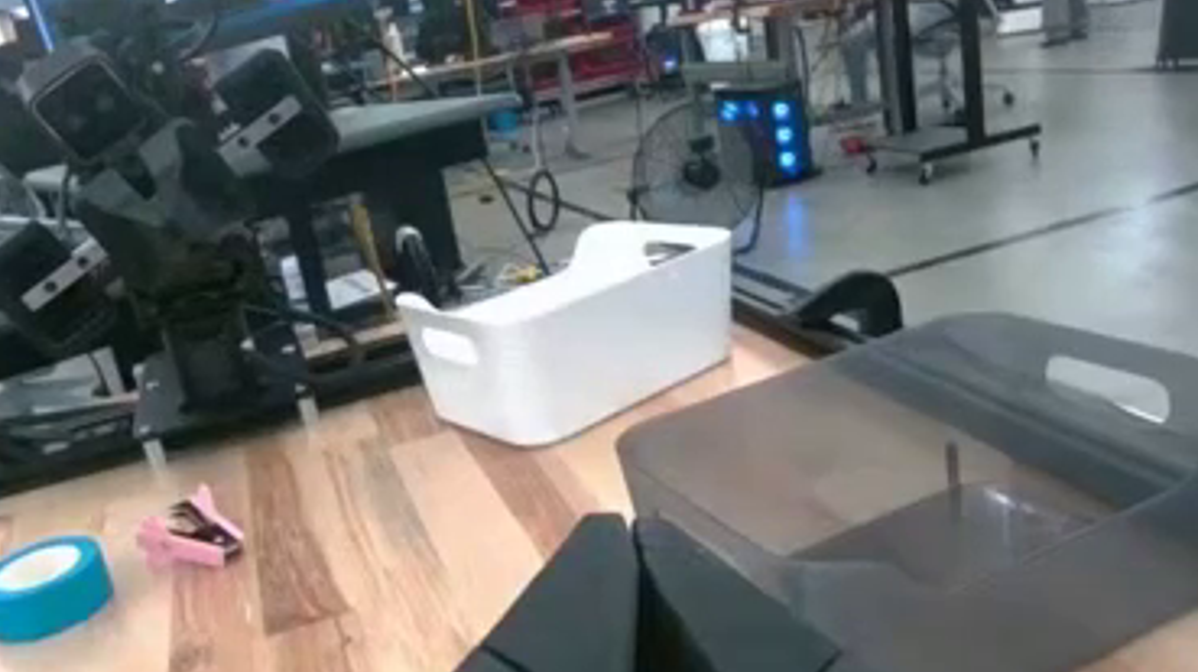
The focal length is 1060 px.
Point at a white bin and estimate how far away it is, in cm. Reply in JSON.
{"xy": [540, 358], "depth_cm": 59.4}
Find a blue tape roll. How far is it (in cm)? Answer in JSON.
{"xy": [43, 589], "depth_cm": 51.5}
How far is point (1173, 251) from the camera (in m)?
3.255
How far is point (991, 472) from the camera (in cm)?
48.2
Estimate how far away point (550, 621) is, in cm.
7.9
